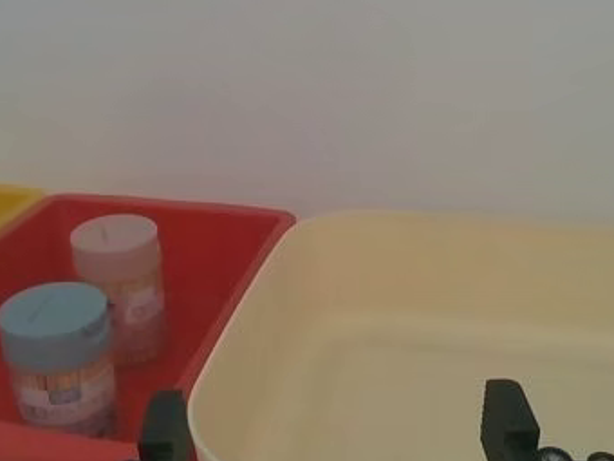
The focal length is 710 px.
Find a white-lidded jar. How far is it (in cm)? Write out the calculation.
Location: (114, 246)
Opposite edges: (111, 215), (132, 361)
Size in the image = √((132 − 111)² + (361 − 215)²) = 148 px
Actual size ≈ 8.6 cm
Distance from the camera = focal length × actual size ÷ size in the image = 710 × 8.6 ÷ 148 = 41.3 cm
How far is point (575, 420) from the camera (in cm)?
38.0
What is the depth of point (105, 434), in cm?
33.9
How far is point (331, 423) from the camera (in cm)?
38.1
